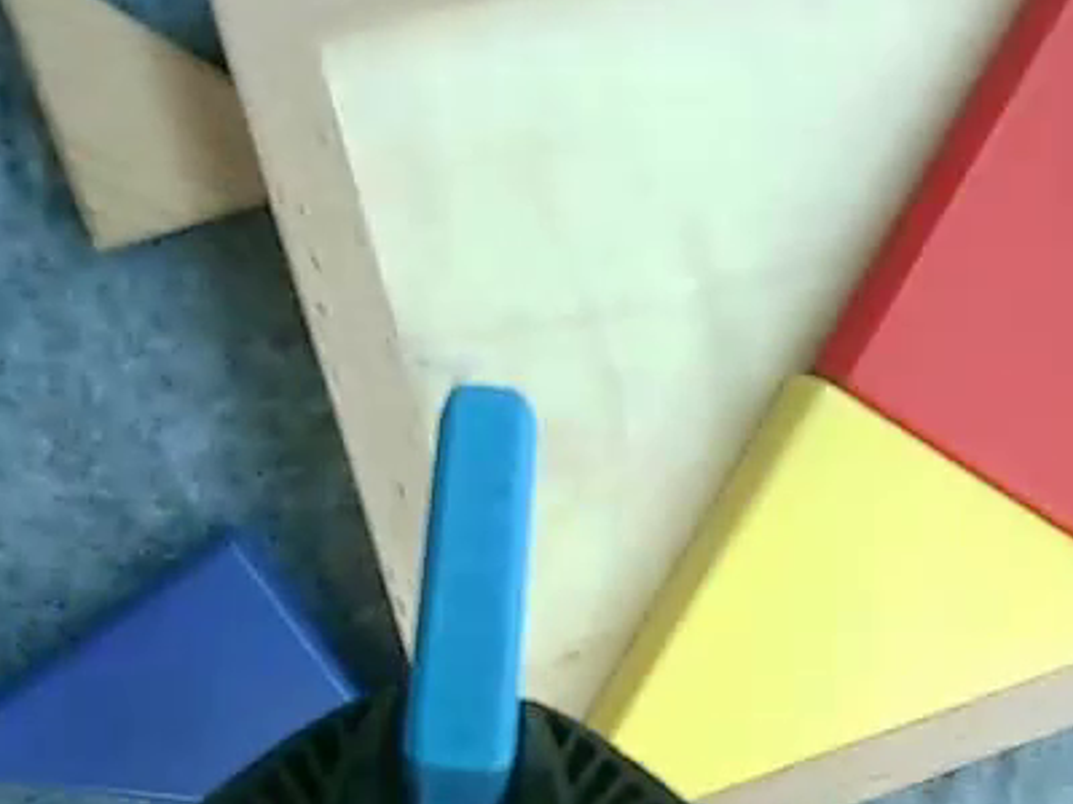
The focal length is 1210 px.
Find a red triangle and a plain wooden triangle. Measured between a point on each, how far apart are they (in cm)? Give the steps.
Red triangle: pixel (1058, 304), depth ≈ 15.8 cm
Plain wooden triangle: pixel (122, 116), depth ≈ 13.4 cm
Difference across the image ≈ 11.5 cm
Depth difference = 15.8 − 13.4 = 2.4 cm
Straight-line distance = √(difference across the image² + depth difference²) = √(11.5² + 2.4²) = 11.7 cm
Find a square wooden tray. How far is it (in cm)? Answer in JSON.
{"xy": [285, 207], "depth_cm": 13.4}
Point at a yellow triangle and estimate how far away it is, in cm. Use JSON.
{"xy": [883, 598], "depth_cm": 16.1}
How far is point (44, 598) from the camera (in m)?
0.150
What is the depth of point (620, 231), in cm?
14.9
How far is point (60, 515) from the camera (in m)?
0.149
